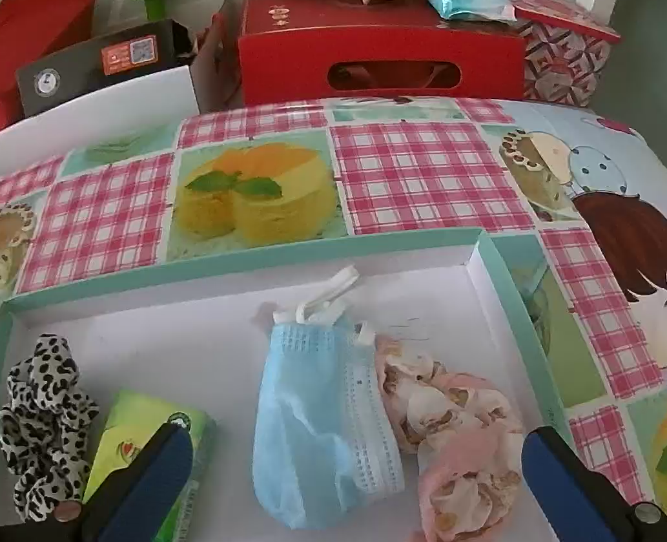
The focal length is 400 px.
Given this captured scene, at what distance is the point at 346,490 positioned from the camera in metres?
0.132

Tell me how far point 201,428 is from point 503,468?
127 millimetres

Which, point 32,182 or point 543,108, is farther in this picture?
point 543,108

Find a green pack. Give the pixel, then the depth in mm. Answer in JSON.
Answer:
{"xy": [117, 435], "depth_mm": 143}

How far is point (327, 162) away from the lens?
0.279 metres

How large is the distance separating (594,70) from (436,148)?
0.420 m

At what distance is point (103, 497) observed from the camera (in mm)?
65

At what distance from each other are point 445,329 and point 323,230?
0.311ft

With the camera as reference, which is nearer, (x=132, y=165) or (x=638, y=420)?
(x=638, y=420)

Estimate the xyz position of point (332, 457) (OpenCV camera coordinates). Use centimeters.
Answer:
(-0.1, 6.9, 13.7)

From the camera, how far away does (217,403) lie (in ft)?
0.580

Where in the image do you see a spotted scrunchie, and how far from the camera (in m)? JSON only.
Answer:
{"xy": [44, 424], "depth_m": 0.145}

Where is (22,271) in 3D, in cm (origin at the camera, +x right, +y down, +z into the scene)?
(-23.7, -0.7, 23.4)

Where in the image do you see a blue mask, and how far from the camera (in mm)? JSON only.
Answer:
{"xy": [308, 437], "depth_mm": 139}

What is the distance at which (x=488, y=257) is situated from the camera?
0.656ft

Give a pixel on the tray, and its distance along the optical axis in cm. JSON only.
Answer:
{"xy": [244, 263], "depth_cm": 20.0}

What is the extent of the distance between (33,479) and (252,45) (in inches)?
15.95

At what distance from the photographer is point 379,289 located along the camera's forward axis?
0.213m

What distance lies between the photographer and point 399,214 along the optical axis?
0.250 m

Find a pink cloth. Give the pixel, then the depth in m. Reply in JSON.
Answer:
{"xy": [463, 457], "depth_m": 0.131}

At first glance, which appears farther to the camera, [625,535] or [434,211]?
[434,211]

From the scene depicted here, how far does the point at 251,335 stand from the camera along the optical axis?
19.8 cm
